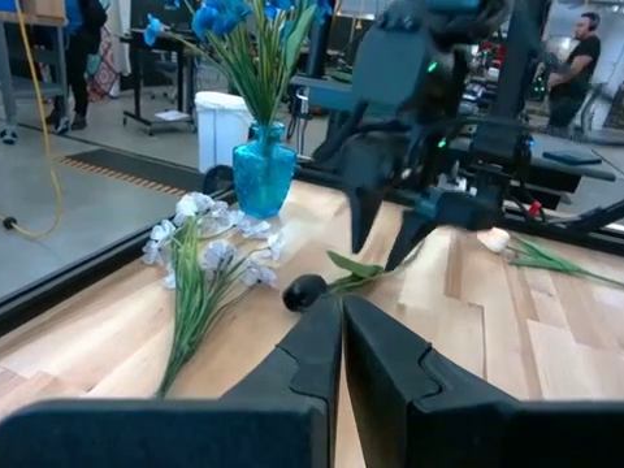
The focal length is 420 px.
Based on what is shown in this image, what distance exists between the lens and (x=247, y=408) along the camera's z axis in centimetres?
3.4

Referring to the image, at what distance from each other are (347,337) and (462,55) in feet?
1.130

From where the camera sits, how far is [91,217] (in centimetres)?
246.0

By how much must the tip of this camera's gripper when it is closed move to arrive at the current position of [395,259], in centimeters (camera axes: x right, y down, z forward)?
(7.5, 0.5, 31.2)

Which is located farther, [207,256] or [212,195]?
[212,195]

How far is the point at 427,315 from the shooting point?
1.407 feet

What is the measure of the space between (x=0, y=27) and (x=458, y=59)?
4.091 metres

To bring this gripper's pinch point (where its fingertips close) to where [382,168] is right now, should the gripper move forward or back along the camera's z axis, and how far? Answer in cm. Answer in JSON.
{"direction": "forward", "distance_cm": 23.4}

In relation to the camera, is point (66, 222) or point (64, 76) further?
point (64, 76)

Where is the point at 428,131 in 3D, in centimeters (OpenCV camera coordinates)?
(10.2, -8.9, 37.1)

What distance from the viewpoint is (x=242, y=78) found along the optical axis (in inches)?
20.75

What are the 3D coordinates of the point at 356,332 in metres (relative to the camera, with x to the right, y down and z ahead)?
(0.009, 0.020, 0.086)

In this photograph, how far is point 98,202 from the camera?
2.670 m

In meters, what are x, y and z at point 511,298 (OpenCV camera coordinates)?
(0.229, 0.074, 0.486)

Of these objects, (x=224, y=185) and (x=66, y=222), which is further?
(x=66, y=222)

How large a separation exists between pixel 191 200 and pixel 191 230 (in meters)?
0.031

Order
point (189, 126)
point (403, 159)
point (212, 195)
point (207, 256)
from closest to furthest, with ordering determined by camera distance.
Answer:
point (403, 159) → point (207, 256) → point (212, 195) → point (189, 126)

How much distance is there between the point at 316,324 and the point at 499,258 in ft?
1.855

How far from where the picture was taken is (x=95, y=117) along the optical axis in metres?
4.733

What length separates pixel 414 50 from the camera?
30.5 centimetres

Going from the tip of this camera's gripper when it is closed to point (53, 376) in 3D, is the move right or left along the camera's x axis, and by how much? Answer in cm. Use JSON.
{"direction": "left", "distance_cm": 18.8}

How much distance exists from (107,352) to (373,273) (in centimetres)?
28.4

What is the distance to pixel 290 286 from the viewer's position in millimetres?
405

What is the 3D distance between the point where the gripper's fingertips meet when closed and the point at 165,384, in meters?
0.232

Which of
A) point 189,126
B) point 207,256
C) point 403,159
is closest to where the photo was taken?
point 403,159

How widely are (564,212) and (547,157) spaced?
0.294 meters

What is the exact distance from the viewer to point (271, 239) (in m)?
0.532
